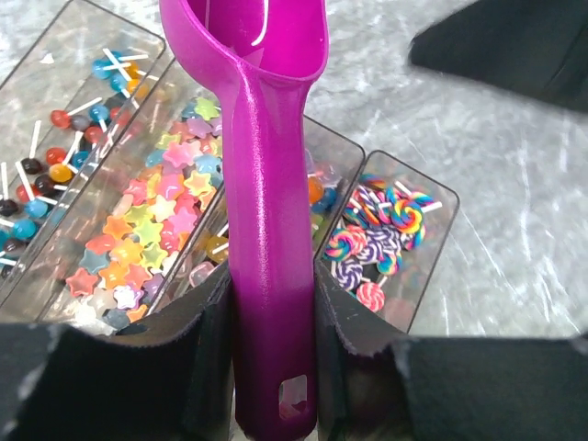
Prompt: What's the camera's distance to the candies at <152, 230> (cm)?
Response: 27.7

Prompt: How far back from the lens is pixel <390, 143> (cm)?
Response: 33.5

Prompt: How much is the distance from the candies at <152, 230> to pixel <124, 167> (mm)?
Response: 59

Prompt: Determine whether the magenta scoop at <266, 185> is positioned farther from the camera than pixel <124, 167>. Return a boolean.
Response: False

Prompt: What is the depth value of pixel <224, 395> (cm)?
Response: 10.2

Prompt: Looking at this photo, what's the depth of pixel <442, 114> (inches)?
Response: 13.8

